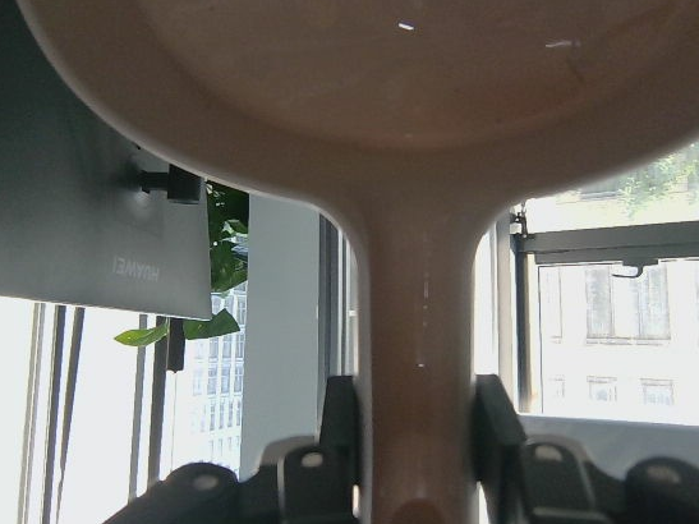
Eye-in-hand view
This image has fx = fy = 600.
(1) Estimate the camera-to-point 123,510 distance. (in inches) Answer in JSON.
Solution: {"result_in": 3.7}
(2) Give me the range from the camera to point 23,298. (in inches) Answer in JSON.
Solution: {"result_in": 19.4}
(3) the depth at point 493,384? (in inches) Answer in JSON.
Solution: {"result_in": 5.4}
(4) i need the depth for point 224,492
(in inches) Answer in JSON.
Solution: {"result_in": 4.0}
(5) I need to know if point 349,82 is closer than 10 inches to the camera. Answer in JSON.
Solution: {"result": true}
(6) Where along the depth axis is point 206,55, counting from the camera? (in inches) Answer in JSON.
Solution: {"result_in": 7.7}
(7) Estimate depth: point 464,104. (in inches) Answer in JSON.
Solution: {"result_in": 7.7}
